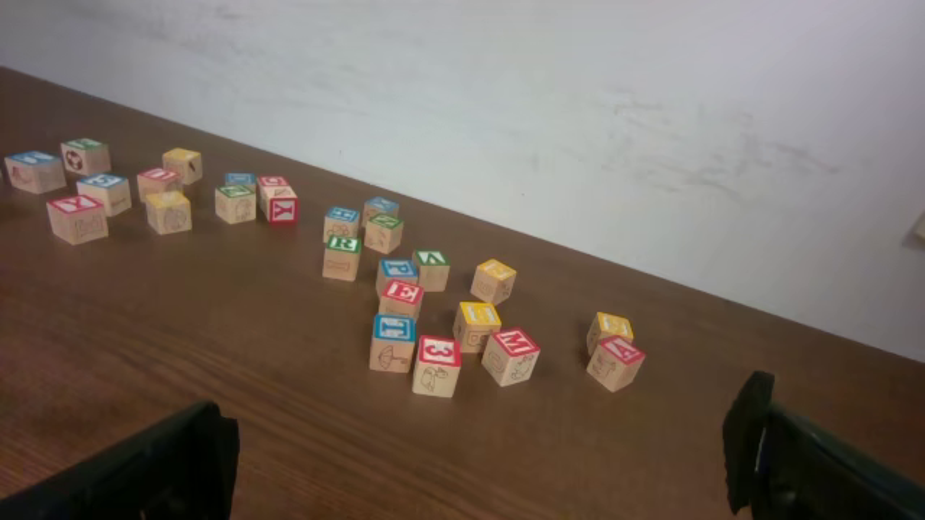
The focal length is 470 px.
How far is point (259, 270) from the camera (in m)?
0.430
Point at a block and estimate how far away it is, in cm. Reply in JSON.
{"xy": [438, 363], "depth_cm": 32.8}
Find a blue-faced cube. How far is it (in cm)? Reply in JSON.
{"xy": [104, 187], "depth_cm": 44.4}
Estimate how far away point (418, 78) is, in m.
0.592
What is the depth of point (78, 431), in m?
0.260
